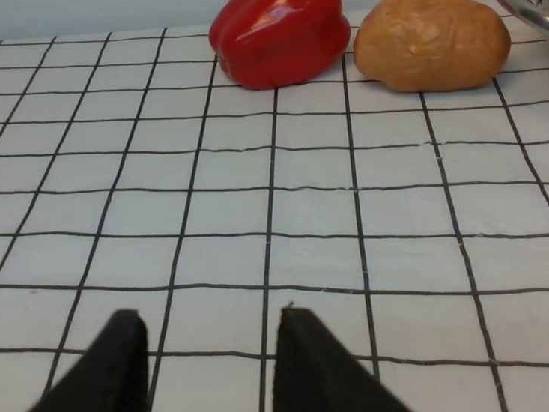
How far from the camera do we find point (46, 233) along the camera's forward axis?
13.90 inches

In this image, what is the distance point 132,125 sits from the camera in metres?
0.431

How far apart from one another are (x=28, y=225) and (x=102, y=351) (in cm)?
28.5

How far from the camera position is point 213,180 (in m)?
0.383

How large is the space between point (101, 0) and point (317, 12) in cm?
20.0

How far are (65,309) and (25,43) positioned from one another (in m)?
0.307

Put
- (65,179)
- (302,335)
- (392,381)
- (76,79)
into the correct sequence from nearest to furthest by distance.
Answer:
(302,335) < (392,381) < (65,179) < (76,79)

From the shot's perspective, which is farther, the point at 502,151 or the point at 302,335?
the point at 502,151

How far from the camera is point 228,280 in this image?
12.72 inches

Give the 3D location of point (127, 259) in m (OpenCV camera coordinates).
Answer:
(-0.074, 0.027, 0.336)

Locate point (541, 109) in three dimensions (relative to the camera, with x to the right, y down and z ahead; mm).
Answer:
(156, -57, 420)

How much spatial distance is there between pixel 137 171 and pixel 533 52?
276 millimetres

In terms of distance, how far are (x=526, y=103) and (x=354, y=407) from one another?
1.244 ft

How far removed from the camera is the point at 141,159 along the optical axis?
15.80 inches

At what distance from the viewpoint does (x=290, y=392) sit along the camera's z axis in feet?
0.337

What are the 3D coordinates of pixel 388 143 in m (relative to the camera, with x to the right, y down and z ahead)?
(0.066, -0.037, 0.403)

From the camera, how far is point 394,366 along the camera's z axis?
0.285m

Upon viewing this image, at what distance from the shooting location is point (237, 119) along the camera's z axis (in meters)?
0.431

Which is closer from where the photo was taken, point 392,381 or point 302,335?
point 302,335

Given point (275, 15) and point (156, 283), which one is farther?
point (275, 15)

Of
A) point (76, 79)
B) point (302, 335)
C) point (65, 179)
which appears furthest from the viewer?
point (76, 79)

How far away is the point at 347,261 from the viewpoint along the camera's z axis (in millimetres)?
331

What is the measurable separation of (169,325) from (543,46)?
1.074ft
